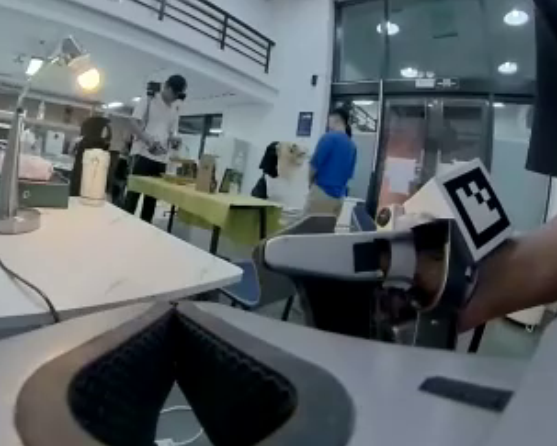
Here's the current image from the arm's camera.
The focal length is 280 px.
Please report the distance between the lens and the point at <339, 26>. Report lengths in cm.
447.3 cm, roughly.
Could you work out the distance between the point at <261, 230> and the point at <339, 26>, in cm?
443.8 cm
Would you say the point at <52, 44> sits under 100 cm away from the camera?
Nope.
